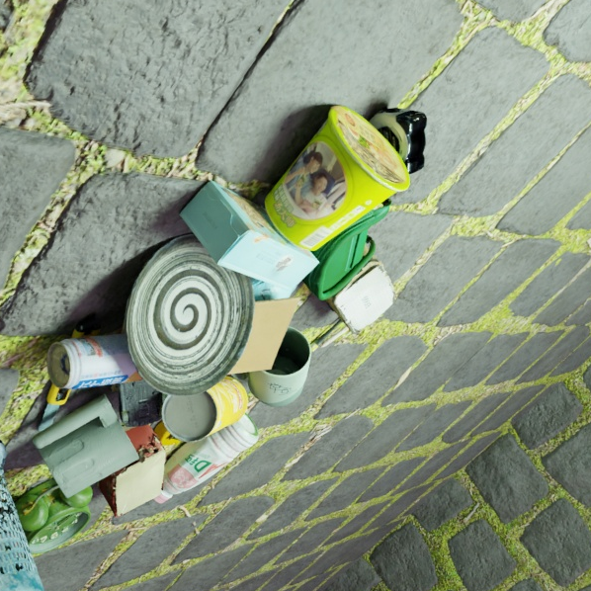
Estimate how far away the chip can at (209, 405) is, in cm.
117.5
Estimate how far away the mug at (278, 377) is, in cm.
127.6
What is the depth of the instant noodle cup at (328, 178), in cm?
94.2
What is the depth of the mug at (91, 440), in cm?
111.6
